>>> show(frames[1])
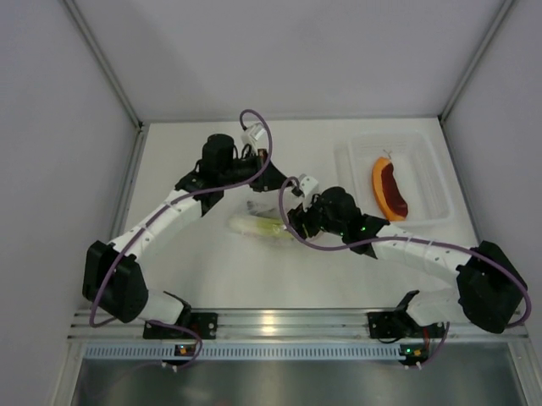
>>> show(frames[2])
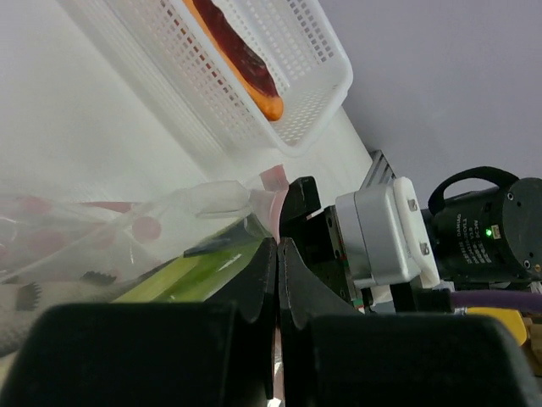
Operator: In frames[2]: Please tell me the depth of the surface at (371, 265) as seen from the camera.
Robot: Approx. 5.5 inches.
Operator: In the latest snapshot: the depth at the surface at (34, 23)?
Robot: Approx. 12.6 inches.
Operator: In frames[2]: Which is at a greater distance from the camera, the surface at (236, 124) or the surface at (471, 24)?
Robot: The surface at (471, 24).
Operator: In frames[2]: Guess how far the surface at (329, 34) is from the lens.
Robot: Approx. 20.4 inches.
